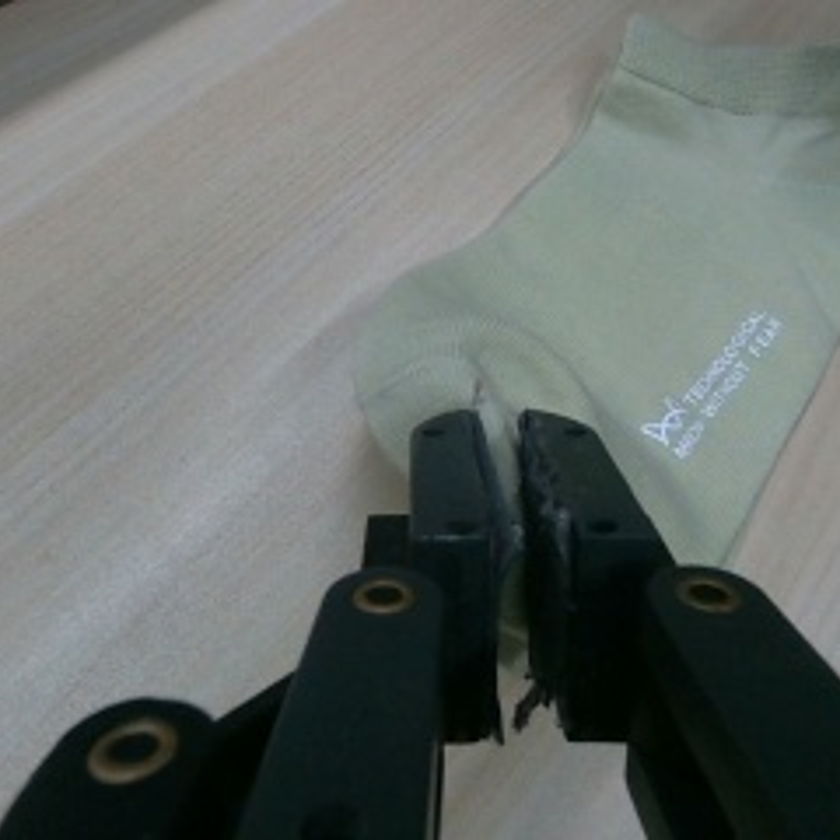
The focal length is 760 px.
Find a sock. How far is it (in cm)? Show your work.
Pixel: (656, 295)
Opposite edges: (532, 186), (811, 391)
Size in the image = √((811 − 532)² + (391 − 186)²) = 346 px
Physical size ≈ 7.9 cm
Distance = focal length × physical size / size in the image = 760 × 7.9 / 346 = 17.4 cm
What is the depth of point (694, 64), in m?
0.196
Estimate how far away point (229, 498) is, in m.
0.140
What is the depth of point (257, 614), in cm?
13.2
